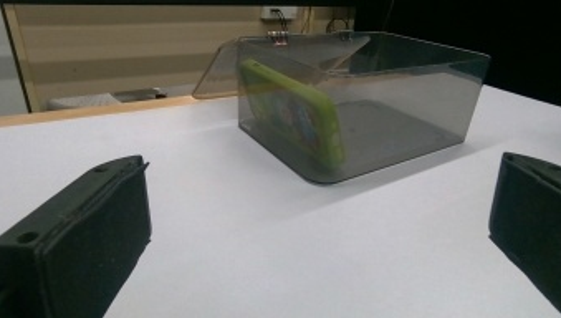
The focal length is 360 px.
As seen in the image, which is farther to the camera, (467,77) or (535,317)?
(467,77)

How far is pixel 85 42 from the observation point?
1.288 metres

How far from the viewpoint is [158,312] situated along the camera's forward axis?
19.3 centimetres

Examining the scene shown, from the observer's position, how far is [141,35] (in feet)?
4.504

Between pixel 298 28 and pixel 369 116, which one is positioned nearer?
pixel 369 116

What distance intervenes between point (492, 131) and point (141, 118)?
1.426 ft

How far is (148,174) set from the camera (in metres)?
0.313

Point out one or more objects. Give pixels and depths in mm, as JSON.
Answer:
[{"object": "box", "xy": [393, 103], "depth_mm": 311}]

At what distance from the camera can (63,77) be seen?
1.309 metres

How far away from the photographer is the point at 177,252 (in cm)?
23.2

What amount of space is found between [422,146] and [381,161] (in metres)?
0.060

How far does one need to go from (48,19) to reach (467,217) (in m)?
1.406

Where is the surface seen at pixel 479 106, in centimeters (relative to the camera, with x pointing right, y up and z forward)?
(30.3, 8.0, 54.1)

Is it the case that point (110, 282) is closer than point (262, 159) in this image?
Yes

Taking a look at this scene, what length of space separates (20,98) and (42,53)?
0.172m

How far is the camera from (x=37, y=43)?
1.214 m

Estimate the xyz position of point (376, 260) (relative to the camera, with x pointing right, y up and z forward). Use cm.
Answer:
(6.3, -6.6, 23.7)

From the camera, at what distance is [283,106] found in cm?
31.9
